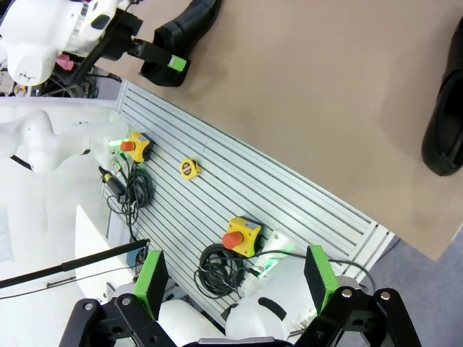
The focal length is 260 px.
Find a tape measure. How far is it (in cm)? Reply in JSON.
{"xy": [189, 168], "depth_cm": 77.0}
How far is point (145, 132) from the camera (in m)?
0.902
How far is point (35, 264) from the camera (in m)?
1.859
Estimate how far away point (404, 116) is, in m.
0.329
